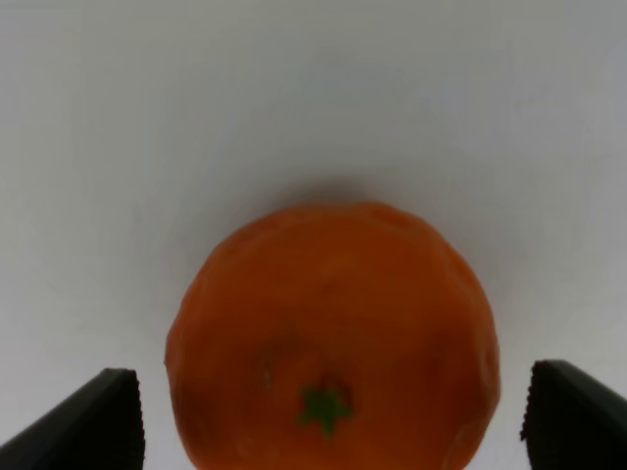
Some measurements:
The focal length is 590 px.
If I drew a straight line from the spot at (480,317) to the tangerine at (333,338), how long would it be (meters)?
approximately 0.044 m

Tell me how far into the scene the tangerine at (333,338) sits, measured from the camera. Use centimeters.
approximately 12.9 cm

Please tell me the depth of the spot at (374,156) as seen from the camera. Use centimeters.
approximately 17.3 cm

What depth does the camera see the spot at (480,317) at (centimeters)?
approximately 15.2 cm

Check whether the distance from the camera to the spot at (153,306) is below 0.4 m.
yes

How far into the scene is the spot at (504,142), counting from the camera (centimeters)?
approximately 17.1 cm

